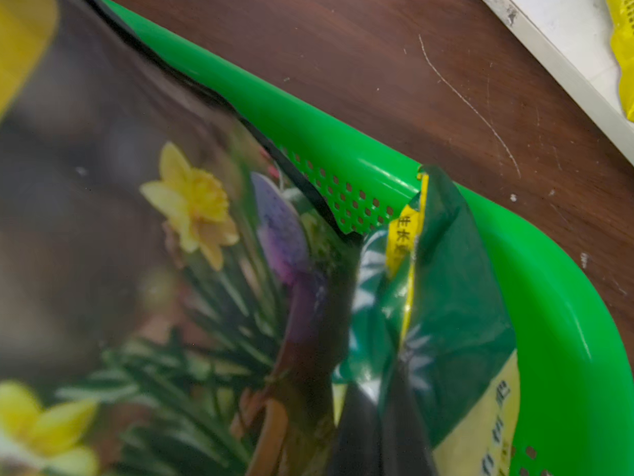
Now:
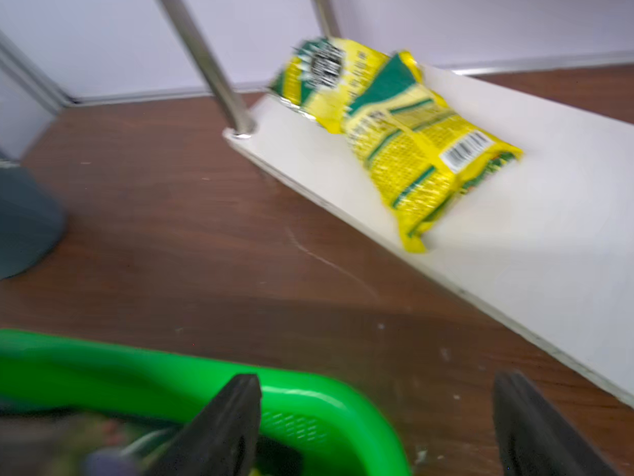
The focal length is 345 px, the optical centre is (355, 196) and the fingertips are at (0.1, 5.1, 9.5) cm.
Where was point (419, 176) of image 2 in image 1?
out of view
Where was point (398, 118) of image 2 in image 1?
out of view
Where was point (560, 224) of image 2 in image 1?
out of view
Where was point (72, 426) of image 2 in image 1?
[231, 124]
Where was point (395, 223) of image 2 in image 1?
[617, 76]
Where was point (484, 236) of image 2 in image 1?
out of view
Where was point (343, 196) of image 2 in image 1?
[545, 14]
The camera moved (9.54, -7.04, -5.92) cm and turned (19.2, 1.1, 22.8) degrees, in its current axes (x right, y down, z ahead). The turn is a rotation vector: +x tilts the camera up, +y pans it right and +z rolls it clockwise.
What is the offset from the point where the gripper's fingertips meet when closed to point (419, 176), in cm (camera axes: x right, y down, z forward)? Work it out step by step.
Same point in image 1: out of view, so can't triangulate
Depth ≈ 26.1 cm
Right of the camera = (x - centre x) · depth / focal length = (419 - 355) · 26.1 / 345 = 4.8 cm
Down from the camera = (y - centre y) · depth / focal length = (176 - 196) · 26.1 / 345 = -1.5 cm
From the fingertips = (right, down, depth) - fingertips = (4.8, -1.5, 26.1) - (0.1, 5.1, 9.5) = (4.7, -6.6, 16.6) cm
Between the fingers? no
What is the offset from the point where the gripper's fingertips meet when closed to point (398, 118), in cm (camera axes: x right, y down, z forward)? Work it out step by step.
Same point in image 1: out of view, so can't triangulate
Depth ≈ 28.9 cm
Right of the camera ≈ 3.6 cm
Down from the camera ≈ -6.1 cm
From the fingertips = (right, down, depth) - fingertips = (3.6, -6.1, 28.9) - (0.1, 5.1, 9.5) = (3.5, -11.2, 19.4) cm
Between the fingers? no
